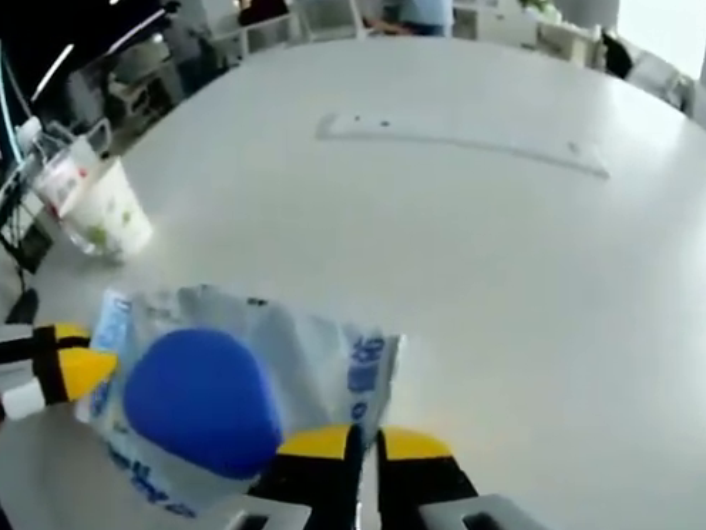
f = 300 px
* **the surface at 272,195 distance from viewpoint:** 0.24 m
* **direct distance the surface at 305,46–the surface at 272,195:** 0.73 m
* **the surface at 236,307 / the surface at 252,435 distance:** 0.07 m
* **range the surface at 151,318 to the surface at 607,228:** 0.34 m
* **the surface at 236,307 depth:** 0.16 m
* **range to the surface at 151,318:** 0.17 m
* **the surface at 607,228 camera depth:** 0.17 m
